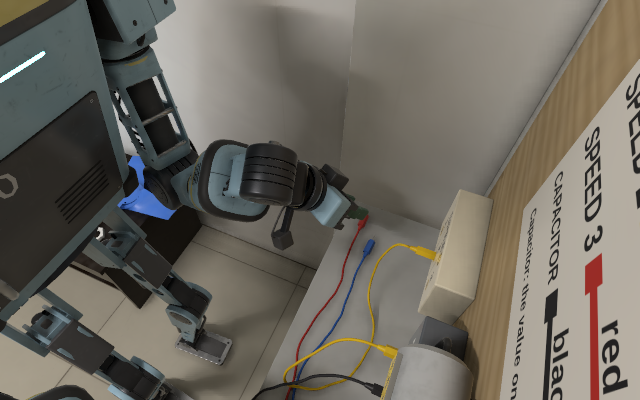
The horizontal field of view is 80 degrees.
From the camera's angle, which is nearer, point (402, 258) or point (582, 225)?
point (582, 225)

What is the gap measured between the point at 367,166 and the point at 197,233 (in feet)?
3.663

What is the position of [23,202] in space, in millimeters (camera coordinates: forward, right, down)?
(468, -365, 3)

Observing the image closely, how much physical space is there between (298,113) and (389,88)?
0.357 m

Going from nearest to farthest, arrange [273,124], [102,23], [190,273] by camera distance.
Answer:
[102,23]
[273,124]
[190,273]

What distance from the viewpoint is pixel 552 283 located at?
0.901 ft

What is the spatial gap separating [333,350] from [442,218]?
1.289ft

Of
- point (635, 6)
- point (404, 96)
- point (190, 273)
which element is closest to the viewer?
point (635, 6)

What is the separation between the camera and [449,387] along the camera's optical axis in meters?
0.341

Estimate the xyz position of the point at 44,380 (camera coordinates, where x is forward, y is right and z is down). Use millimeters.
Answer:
(1327, -963, 631)

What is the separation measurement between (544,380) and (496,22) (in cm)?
45.9

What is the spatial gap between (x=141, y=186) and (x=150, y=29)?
3.008 feet

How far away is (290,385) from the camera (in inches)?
22.57

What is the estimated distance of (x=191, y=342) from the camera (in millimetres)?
1327

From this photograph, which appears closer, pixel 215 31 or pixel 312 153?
pixel 215 31

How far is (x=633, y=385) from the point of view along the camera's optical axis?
16.3 centimetres

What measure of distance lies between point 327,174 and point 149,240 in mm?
1065

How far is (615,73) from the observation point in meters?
0.301

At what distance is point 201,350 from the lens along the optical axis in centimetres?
136.8

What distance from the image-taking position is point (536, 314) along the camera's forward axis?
0.283 metres

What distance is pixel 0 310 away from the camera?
535 millimetres

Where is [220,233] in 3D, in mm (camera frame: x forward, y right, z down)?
(1706, -447, 151)
